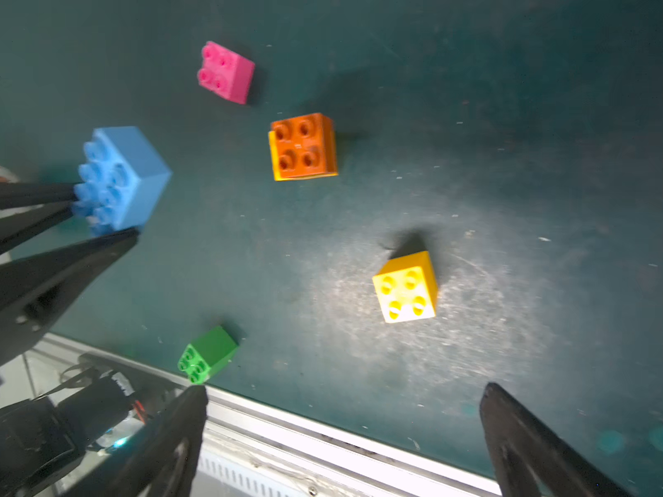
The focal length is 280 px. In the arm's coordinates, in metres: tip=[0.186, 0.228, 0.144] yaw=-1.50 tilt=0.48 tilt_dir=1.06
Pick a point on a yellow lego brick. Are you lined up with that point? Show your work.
Yellow lego brick: pixel (406, 287)
Where the gripper would land: (397, 298)
Gap right in the image ≈ 0.006 m
Gap up in the image ≈ 0.009 m
Image right, in the arm's axes = (cos(yaw), sin(yaw)) = (cos(-1.50), sin(-1.50)) = (0.071, -0.997)
Image up, in the arm's axes = (-sin(yaw), cos(yaw)) = (0.997, 0.071)
Move = gap right · image right + gap up · image up = 0.006 · (0.071, -0.997) + 0.009 · (0.997, 0.071) = (0.009, -0.005) m
Target = tip + move = (0.186, 0.228) + (0.009, -0.005) = (0.195, 0.223) m
Length of the move = √(0.009² + (-0.005)²) = 0.010 m
Lined up (within 0.02 m)? 0.010 < 0.02, so yes
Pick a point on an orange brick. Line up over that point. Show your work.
Orange brick: pixel (301, 137)
Where the gripper would land: (397, 298)
Gap right in the image ≈ -0.055 m
Gap up in the image ≈ 0.092 m
Image right, in the arm's axes = (cos(yaw), sin(yaw)) = (cos(-1.50), sin(-1.50)) = (0.071, -0.997)
Image up, in the arm's axes = (-sin(yaw), cos(yaw)) = (0.997, 0.071)
Move = gap right · image right + gap up · image up = -0.055 · (0.071, -0.997) + 0.092 · (0.997, 0.071) = (0.088, 0.061) m
Target = tip + move = (0.186, 0.228) + (0.088, 0.061) = (0.274, 0.289) m
Length of the move = √(0.088² + 0.061²) = 0.107 m
Already lined up (within 0.02 m)? 0.107 ≥ 0.02, so no
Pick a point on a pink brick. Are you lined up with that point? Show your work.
Pink brick: pixel (226, 71)
Where the gripper would land: (397, 298)
Gap right in the image ≈ -0.146 m
Gap up in the image ≈ 0.149 m
Image right, in the arm's axes = (cos(yaw), sin(yaw)) = (cos(-1.50), sin(-1.50)) = (0.071, -0.997)
Image up, in the arm's axes = (-sin(yaw), cos(yaw)) = (0.997, 0.071)
Move = gap right · image right + gap up · image up = -0.146 · (0.071, -0.997) + 0.149 · (0.997, 0.071) = (0.138, 0.156) m
Target = tip + move = (0.186, 0.228) + (0.138, 0.156) = (0.324, 0.384) m
Length of the move = √(0.138² + 0.156²) = 0.208 m
Lined up (within 0.02 m)? 0.208 ≥ 0.02, so no
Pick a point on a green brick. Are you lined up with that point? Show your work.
Green brick: pixel (207, 354)
Where the gripper would land: (397, 298)
Gap right in the image ≈ -0.187 m
Gap up in the image ≈ -0.090 m
Image right, in the arm's axes = (cos(yaw), sin(yaw)) = (cos(-1.50), sin(-1.50)) = (0.071, -0.997)
Image up, in the arm's axes = (-sin(yaw), cos(yaw)) = (0.997, 0.071)
Move = gap right · image right + gap up · image up = -0.187 · (0.071, -0.997) + (-0.090) · (0.997, 0.071) = (-0.103, 0.180) m
Target = tip + move = (0.186, 0.228) + (-0.103, 0.180) = (0.083, 0.408) m
Length of the move = √((-0.103)² + 0.180²) = 0.207 m
Lined up (within 0.02 m)? 0.207 ≥ 0.02, so no
